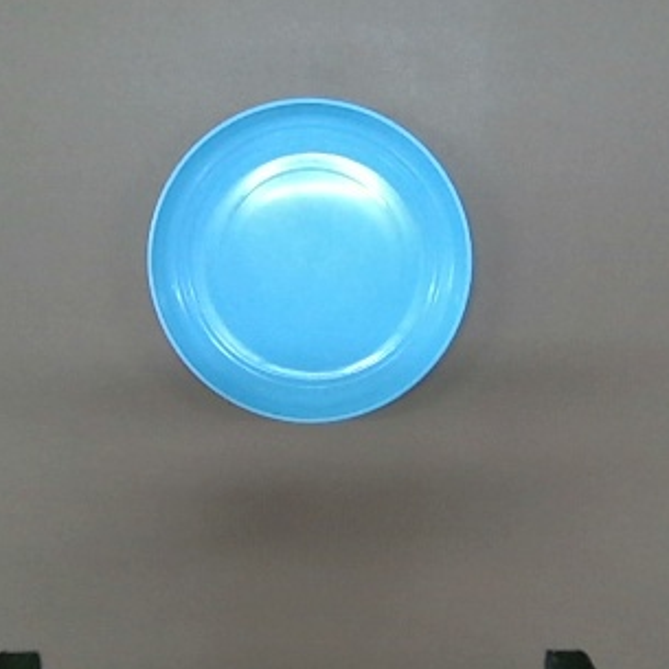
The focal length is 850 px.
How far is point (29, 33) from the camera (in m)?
0.515
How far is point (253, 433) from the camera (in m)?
0.558
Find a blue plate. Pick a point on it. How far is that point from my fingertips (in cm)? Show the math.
Where the fingertips would meet: pixel (295, 668), depth ≈ 16.4 cm
Blue plate: pixel (310, 262), depth ≈ 53.4 cm
Ahead = object depth - fingertip depth = 53.4 - 16.4 = 37.0 cm
Right of the fingertips ≈ -1.4 cm
Down from the fingertips ≈ -11.6 cm
Distance = √(ahead² + right² + down²) = √(37.0² + (-1.4)² + (-11.6)²) = 38.8 cm
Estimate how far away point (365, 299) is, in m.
0.537
